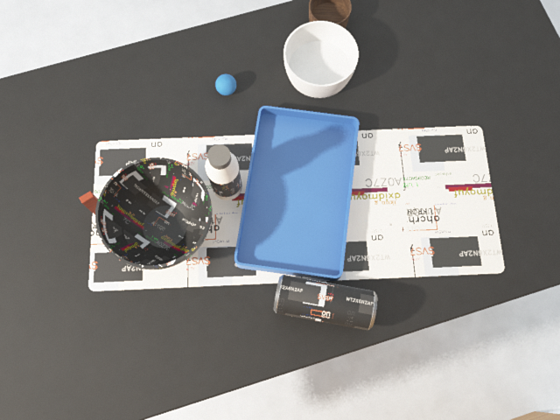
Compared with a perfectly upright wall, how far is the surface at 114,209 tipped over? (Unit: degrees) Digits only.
25
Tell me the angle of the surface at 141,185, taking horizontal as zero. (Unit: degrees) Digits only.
58
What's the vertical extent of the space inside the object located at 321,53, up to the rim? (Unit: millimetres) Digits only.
42
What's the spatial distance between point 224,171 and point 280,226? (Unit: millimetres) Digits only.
131
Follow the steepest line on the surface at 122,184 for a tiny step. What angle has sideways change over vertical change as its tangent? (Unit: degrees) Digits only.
16
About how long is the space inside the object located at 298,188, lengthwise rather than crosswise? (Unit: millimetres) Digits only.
242
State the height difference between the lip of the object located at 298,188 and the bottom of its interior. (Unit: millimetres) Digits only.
20
